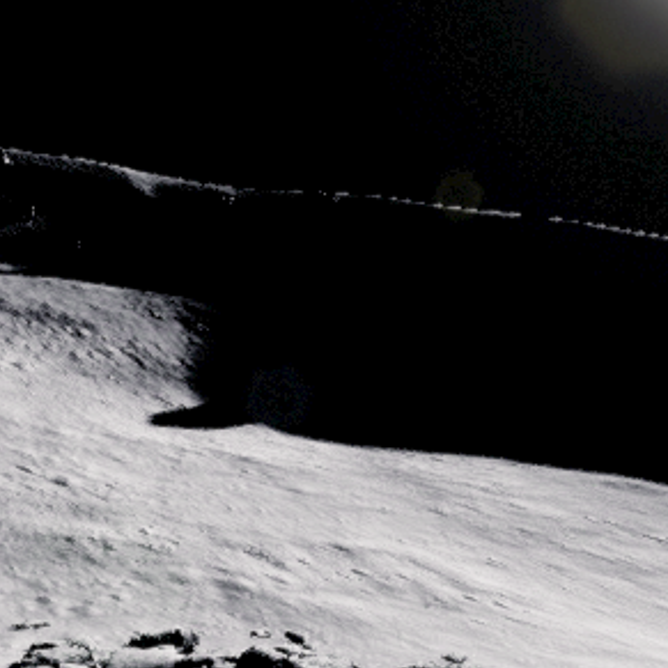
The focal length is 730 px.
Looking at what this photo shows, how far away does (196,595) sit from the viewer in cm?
2062

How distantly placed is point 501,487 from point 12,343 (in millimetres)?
37984

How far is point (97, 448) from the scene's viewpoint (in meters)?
37.3

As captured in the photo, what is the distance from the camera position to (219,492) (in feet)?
105

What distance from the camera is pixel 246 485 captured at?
34313mm

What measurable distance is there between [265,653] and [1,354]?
160 feet

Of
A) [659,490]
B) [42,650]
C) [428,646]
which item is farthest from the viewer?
[659,490]

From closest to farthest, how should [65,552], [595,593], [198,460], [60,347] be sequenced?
[65,552], [595,593], [198,460], [60,347]

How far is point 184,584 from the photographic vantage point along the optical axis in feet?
70.0

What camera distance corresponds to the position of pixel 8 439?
116 feet

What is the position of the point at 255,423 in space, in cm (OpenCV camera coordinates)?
(-544, 641, 5436)

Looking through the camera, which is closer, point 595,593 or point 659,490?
point 595,593

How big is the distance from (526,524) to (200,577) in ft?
58.2

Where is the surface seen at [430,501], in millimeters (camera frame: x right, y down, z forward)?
(4829, 8111, 36174)

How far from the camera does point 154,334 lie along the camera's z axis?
69741 mm

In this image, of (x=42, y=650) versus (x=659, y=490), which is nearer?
(x=42, y=650)

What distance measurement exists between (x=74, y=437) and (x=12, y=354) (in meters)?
19.0

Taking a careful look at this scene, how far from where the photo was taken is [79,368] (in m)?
56.9

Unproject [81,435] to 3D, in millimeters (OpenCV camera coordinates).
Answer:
(-13107, 5232, 40102)

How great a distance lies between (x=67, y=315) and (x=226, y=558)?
49230 mm

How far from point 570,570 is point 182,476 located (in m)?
17.1

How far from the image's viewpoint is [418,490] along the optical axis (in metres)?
38.6

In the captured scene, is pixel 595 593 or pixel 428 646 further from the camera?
pixel 595 593
